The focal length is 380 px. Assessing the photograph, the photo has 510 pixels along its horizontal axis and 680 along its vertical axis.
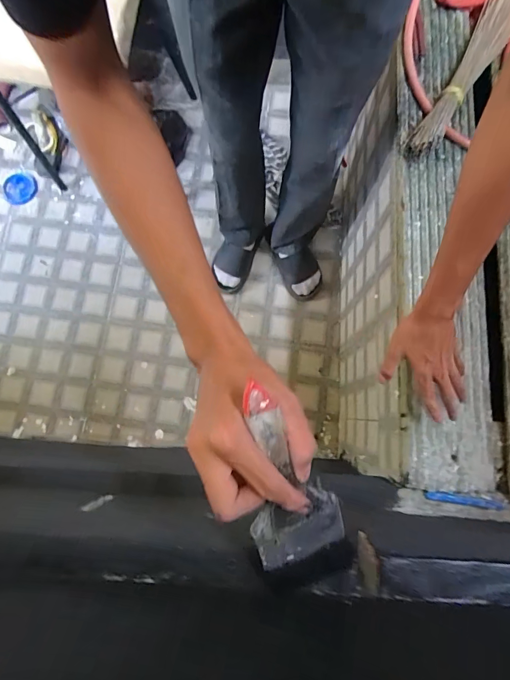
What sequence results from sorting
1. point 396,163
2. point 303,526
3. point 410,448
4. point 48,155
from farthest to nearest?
1. point 48,155
2. point 396,163
3. point 410,448
4. point 303,526

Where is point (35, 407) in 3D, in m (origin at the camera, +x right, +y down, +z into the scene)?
(-0.655, 0.203, 1.143)

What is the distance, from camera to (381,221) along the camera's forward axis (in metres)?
0.752

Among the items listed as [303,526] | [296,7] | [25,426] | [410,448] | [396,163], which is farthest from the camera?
[25,426]

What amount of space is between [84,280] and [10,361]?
1.098 ft

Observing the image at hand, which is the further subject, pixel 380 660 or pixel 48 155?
pixel 48 155

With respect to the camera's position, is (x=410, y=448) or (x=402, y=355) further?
(x=410, y=448)

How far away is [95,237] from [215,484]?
1.186 m

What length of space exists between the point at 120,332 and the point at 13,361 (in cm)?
33.3

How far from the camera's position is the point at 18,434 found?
3.682 feet

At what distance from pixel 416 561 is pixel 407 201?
55.8cm

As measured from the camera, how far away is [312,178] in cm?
76.0

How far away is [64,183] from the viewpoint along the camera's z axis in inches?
50.32

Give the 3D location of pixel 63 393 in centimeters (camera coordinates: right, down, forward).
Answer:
(-57.7, 16.2, 115.0)

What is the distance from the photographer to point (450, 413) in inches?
21.62

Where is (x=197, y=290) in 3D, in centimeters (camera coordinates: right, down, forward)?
(-4.7, -4.1, 31.5)

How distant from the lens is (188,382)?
114.8 cm

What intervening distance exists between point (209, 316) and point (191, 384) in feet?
2.831

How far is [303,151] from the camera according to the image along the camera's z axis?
716mm

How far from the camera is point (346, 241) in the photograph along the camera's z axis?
1.107m

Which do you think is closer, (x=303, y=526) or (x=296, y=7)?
(x=303, y=526)

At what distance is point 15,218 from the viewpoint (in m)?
1.279

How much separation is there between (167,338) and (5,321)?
0.522 metres
